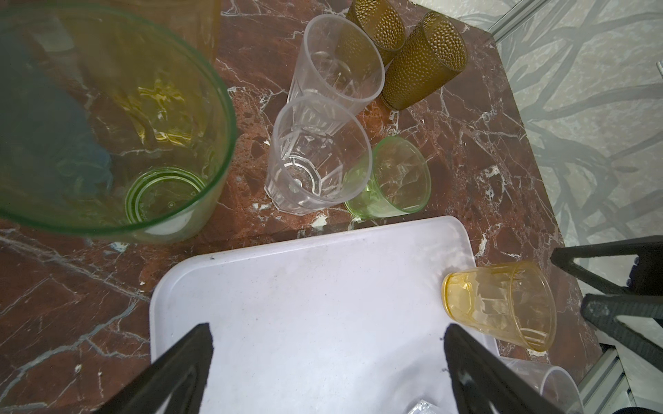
The surface at column 510, row 98 is at a depth of 54.3 cm.
Of the two, the surface at column 504, row 293 and the surface at column 450, row 335, the one nearest the camera is the surface at column 450, row 335.
Looking at the surface at column 472, row 223 and the surface at column 519, row 382, what sits nearer the lens is the surface at column 519, row 382.
Between the surface at column 233, row 126 and the surface at column 125, row 191, the lens is nearest to the surface at column 233, row 126.
